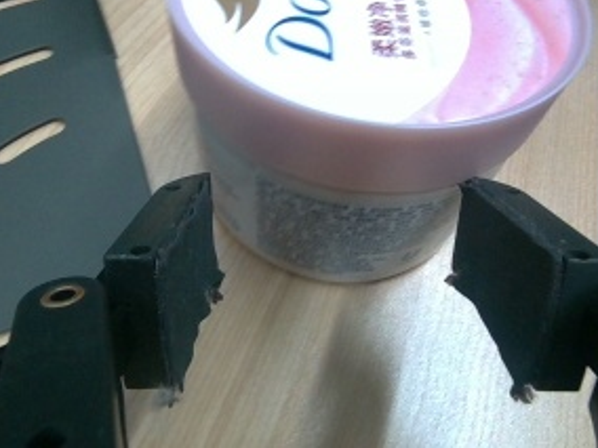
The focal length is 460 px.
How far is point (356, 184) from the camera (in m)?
0.094
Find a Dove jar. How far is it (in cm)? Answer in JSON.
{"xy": [380, 59], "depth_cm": 9.2}
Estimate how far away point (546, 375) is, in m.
0.074
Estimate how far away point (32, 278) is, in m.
0.133
